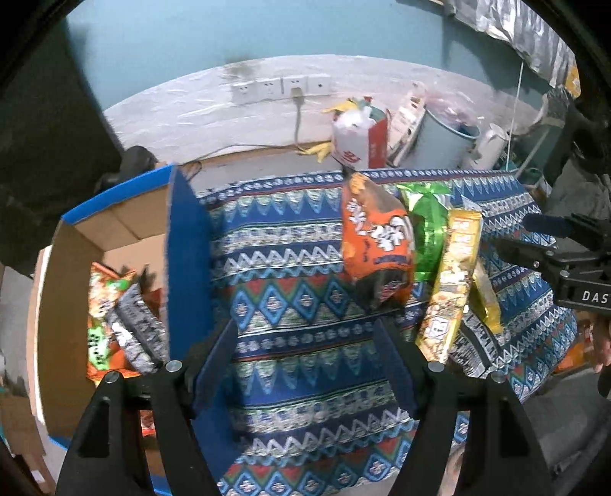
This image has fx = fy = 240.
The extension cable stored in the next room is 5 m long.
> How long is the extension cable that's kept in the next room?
5 m
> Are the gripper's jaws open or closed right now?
The gripper is open, with a wide gap between its two jaws.
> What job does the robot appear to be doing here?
It seems to be moving snack packs between the patterned cloth and the open box.
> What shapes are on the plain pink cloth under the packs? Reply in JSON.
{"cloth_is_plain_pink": false, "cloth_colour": "mostly blue with white and other colours", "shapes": ["diamonds", "zigzags", "triangles"]}
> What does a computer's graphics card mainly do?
It works out and produces the images that are shown on the screen.
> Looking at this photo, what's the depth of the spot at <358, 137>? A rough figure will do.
~24 inches.
